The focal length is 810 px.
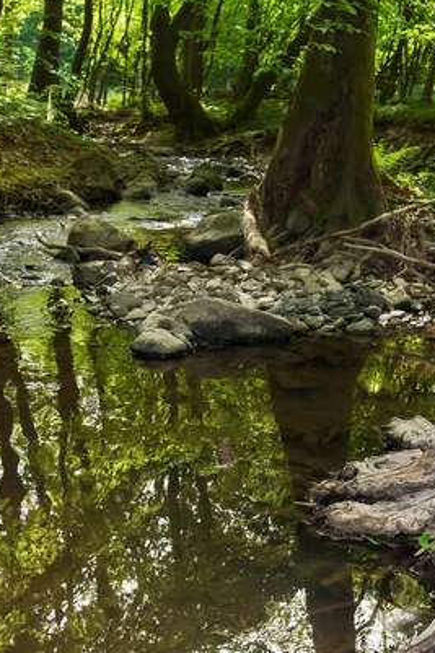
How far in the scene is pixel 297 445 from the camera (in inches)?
232

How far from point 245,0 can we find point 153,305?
20618 millimetres

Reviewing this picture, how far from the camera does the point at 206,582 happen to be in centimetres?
414

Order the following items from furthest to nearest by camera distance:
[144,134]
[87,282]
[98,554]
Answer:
[144,134]
[87,282]
[98,554]

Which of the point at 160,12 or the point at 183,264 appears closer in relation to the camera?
the point at 183,264

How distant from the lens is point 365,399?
6918 millimetres

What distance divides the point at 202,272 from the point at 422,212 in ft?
10.4

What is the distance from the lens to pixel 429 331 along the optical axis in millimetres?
9204

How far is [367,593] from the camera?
4.13m

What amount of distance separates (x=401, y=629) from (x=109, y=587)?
1440 mm

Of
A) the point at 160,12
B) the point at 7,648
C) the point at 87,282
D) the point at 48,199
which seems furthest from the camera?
the point at 160,12

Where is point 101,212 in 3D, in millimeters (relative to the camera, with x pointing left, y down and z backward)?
(2129, -2103, -15083)

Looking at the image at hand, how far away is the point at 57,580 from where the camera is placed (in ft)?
13.3

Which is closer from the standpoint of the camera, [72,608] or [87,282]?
[72,608]

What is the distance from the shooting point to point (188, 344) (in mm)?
8111

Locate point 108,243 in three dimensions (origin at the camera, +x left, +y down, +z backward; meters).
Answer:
(1.52, -1.16, -11.41)

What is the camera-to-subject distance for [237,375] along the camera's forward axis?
294 inches

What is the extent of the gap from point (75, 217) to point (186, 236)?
3.46m

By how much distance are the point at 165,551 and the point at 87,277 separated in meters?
6.51

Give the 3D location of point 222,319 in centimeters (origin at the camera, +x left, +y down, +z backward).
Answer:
(-5, -7, -842)

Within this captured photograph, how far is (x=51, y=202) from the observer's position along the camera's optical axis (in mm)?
14610

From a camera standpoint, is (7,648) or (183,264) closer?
(7,648)

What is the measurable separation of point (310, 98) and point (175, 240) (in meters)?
3.45
